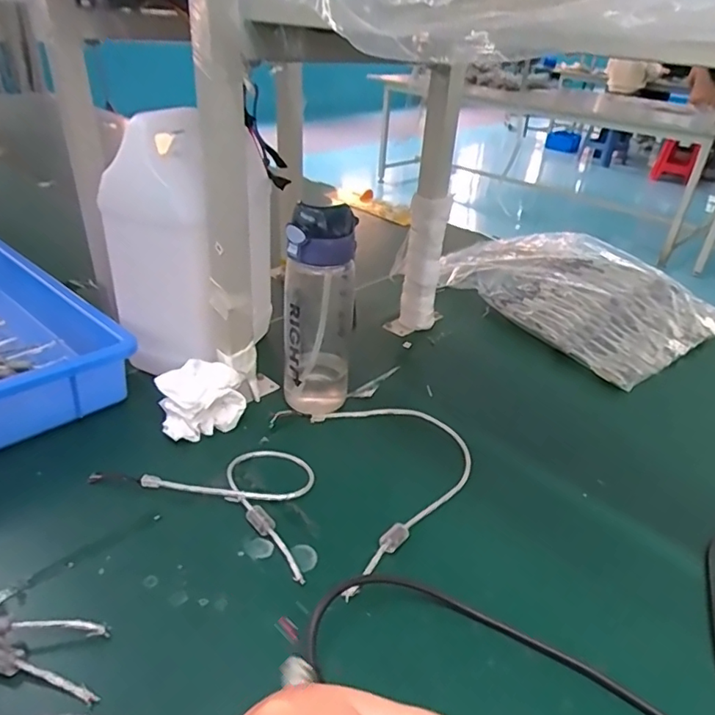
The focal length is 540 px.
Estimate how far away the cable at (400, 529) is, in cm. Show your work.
Opposite edges: (348, 412), (348, 601)
Actual size ≈ 19.1 cm
Apparent size = 601 - 412 = 189 px
Distance from the camera = focal length * actual size / apparent size = 540 * 19.1 / 189 = 54.6 cm
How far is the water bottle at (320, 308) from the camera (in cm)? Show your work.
Opposite edges: (321, 206), (316, 416)
Actual size ≈ 22.9 cm
Apparent size = sqrt((321 - 316)^2 + (416 - 206)^2) = 210 px
Distance from the camera = focal length * actual size / apparent size = 540 * 22.9 / 210 = 58.9 cm
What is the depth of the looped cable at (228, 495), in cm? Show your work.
Opposite edges: (88, 477), (305, 582)
Actual size ≈ 23.1 cm
Apparent size = sqrt((305 - 88)^2 + (582 - 477)^2) = 241 px
Distance from the camera = focal length * actual size / apparent size = 540 * 23.1 / 241 = 51.8 cm
